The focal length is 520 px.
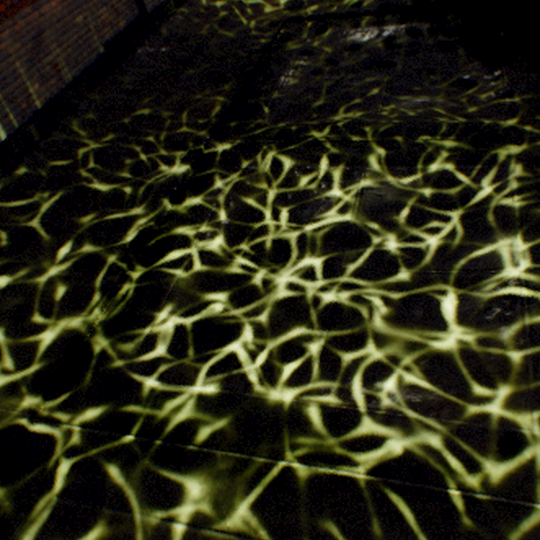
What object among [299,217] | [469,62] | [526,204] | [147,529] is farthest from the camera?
[469,62]

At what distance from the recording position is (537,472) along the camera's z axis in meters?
3.78

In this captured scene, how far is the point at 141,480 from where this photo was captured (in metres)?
4.31

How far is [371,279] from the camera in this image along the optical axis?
5768 millimetres

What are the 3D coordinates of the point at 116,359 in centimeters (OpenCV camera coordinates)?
(-156, 92, 536)

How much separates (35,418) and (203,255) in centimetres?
261

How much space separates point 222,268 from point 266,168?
6.62 feet

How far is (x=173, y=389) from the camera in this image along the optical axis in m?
5.00

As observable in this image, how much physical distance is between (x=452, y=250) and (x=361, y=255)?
1021 millimetres

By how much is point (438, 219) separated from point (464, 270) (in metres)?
0.93

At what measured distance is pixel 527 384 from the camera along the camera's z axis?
4.39 m

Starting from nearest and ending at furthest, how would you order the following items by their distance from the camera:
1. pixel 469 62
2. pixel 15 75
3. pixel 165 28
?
pixel 15 75, pixel 469 62, pixel 165 28

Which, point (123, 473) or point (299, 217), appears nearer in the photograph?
point (123, 473)

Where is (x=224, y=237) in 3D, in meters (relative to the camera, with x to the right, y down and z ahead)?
(-0.57, -0.42, 6.72)

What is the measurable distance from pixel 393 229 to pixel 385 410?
257 cm

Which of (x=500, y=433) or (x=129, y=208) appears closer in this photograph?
(x=500, y=433)

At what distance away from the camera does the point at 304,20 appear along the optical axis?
1157 cm

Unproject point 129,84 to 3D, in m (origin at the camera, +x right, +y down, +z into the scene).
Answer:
(-2.44, -3.26, 9.27)

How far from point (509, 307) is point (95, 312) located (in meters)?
4.32

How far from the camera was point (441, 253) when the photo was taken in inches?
231

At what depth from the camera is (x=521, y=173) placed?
643cm

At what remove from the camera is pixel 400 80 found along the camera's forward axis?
30.0ft

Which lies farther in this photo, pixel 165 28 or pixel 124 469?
pixel 165 28
